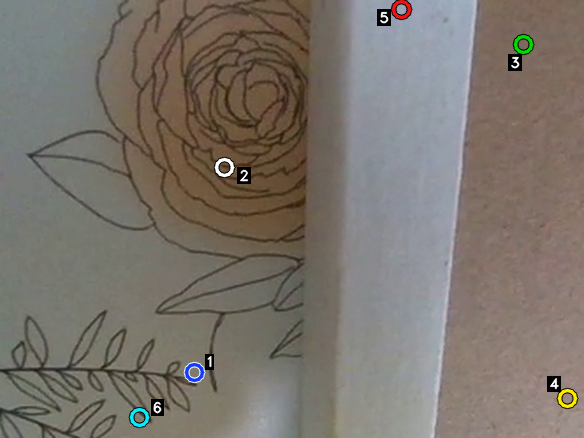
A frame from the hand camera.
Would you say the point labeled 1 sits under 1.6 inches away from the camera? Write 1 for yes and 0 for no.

0

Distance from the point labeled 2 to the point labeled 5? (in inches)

1

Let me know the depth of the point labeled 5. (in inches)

3

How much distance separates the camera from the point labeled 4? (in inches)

4

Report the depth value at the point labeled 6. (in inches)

4

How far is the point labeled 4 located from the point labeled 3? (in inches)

2

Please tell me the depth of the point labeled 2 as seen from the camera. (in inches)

4

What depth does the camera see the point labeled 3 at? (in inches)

3

